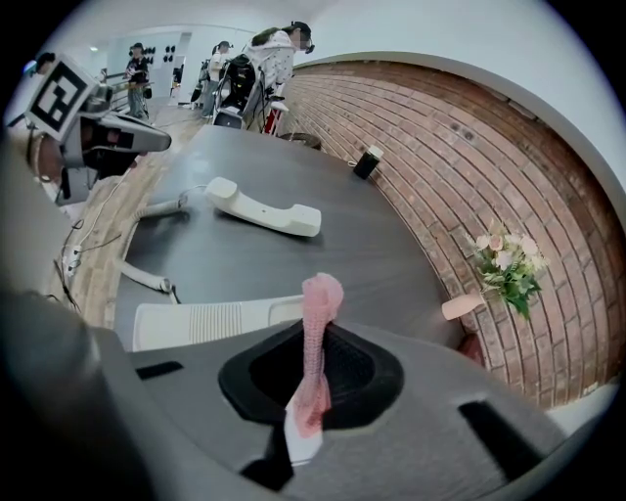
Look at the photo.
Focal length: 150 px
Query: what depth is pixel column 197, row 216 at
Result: 0.203 meters from the camera.
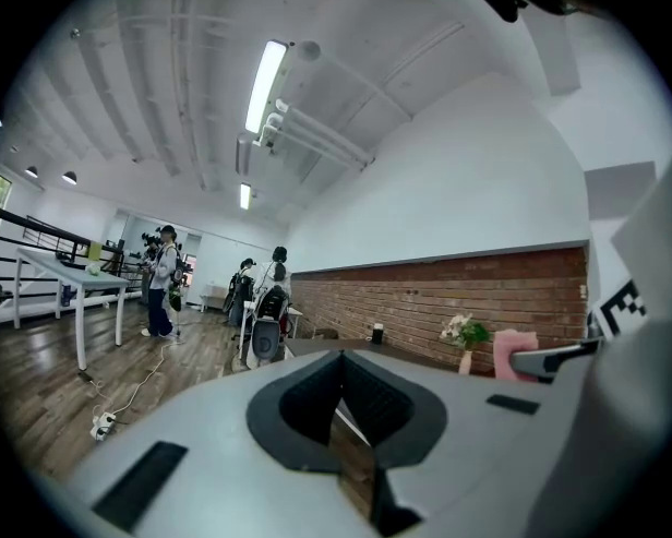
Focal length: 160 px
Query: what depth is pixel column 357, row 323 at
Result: 1.649 meters from the camera.
